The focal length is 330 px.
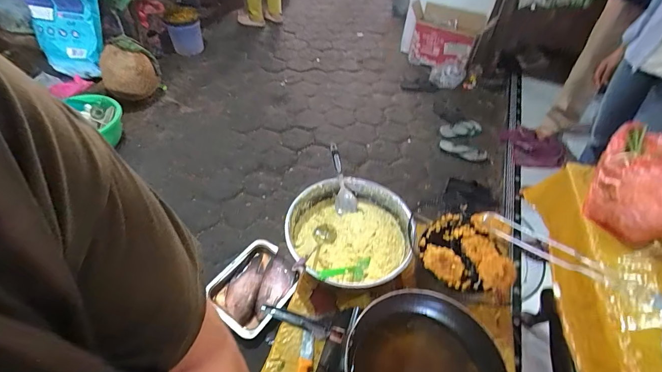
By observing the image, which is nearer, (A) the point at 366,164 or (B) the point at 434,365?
(B) the point at 434,365

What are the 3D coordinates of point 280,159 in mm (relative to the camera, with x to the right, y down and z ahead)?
(-280, -144, 1809)

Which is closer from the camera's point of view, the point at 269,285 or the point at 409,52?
the point at 269,285

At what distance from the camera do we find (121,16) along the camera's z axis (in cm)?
201.8

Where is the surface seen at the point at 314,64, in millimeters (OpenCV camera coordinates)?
(-126, -949, 2562)

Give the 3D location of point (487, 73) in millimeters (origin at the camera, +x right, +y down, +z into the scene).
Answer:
(1124, -813, 2364)

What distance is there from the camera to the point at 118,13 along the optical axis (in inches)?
79.04

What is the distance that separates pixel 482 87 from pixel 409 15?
0.737 metres

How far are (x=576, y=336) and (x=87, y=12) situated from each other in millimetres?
2666

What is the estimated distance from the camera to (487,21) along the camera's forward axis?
2.157m

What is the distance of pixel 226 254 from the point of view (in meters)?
1.391

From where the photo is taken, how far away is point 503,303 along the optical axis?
0.851m

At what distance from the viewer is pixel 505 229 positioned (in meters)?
1.070

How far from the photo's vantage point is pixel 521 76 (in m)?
2.369

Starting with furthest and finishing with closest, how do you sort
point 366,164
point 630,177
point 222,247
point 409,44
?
1. point 409,44
2. point 366,164
3. point 222,247
4. point 630,177

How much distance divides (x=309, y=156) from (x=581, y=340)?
4.790 ft

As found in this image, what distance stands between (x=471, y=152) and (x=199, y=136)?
1578 mm

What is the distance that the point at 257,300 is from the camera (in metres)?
1.248

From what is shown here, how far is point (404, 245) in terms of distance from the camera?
99.3 centimetres

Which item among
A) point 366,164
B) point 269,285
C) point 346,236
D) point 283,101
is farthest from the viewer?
point 283,101

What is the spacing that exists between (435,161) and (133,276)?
5.846 ft

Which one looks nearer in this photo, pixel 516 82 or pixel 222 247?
pixel 222 247

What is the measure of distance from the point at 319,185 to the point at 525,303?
84.4cm
